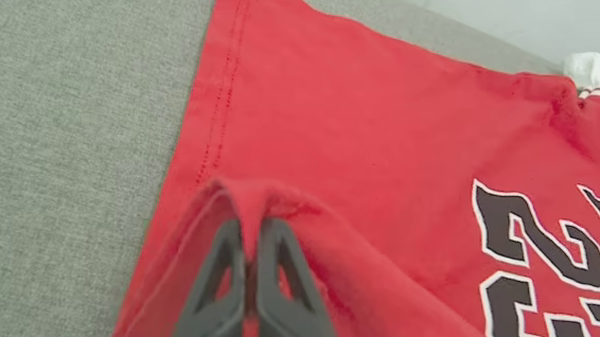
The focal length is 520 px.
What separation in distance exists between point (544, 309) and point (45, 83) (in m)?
0.225

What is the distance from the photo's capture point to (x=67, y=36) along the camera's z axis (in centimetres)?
21.2

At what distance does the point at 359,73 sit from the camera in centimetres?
27.2

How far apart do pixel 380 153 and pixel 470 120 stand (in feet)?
0.232

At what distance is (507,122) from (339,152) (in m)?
0.116

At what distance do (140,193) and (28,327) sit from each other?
0.059 metres

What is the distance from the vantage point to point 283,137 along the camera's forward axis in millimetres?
223

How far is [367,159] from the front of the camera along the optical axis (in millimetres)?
237

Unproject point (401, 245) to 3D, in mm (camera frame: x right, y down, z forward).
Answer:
(40, 31, 213)

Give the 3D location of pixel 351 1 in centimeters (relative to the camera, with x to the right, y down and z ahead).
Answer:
(3.1, -10.6, 33.6)

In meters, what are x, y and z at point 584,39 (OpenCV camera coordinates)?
(0.300, -0.137, 0.581)

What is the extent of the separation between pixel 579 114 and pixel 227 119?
0.720ft

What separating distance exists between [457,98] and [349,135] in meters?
0.088

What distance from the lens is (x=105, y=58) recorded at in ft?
0.696

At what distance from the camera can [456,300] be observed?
20.8 centimetres

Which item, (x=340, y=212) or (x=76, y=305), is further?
(x=340, y=212)

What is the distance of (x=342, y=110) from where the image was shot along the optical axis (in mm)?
250

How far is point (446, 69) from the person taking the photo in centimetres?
30.9

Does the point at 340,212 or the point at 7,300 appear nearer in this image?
the point at 7,300

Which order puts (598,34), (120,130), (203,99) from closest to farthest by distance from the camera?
(120,130)
(203,99)
(598,34)

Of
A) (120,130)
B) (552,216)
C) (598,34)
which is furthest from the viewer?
(598,34)

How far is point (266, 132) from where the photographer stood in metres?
0.220

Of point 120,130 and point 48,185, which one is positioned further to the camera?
point 120,130
